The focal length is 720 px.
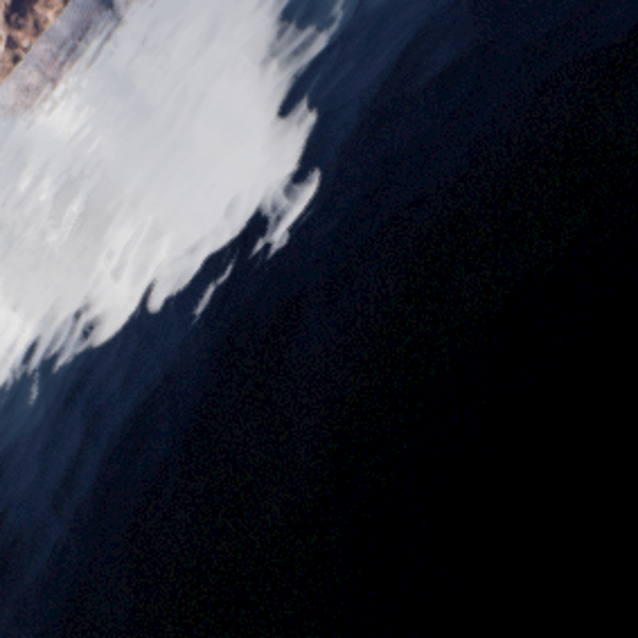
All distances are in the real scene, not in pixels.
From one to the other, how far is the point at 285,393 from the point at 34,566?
586 inches

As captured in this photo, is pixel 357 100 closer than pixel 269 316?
No

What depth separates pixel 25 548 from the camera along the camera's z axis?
32.4 metres

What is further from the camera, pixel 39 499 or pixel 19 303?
pixel 19 303

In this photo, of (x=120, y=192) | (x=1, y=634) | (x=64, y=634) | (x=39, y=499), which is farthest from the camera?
(x=120, y=192)

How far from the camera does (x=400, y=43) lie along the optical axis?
34.5 metres

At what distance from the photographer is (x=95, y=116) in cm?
7147

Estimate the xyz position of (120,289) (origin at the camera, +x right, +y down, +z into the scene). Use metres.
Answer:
(-11.91, -1.77, 41.60)

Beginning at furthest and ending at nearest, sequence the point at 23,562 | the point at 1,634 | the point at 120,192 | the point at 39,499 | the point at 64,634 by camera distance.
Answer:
the point at 120,192
the point at 39,499
the point at 23,562
the point at 1,634
the point at 64,634

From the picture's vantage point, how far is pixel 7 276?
6095 cm

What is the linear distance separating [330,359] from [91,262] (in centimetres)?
2798

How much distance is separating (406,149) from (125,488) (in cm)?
1799

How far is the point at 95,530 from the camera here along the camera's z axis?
2928 centimetres

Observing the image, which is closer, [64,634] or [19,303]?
[64,634]

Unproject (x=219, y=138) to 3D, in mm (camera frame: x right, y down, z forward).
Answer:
(-6348, -11235, 43931)

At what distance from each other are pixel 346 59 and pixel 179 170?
1385 centimetres

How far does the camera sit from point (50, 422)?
1498 inches

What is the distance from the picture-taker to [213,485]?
25.8 metres

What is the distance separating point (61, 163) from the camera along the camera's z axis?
70.2 m

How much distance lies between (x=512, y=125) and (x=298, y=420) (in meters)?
12.5

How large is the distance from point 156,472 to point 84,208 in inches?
1319

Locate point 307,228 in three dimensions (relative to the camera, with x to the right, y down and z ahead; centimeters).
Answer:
(-65, -392, 3101)

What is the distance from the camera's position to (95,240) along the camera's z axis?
162 ft
